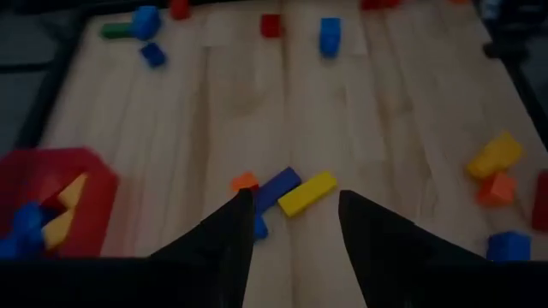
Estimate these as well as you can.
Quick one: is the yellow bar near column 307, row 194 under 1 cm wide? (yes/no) no
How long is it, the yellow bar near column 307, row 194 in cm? 7.6 cm
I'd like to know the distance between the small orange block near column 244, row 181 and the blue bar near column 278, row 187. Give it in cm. 4.4 cm
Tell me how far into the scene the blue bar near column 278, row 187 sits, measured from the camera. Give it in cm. 34.9 cm
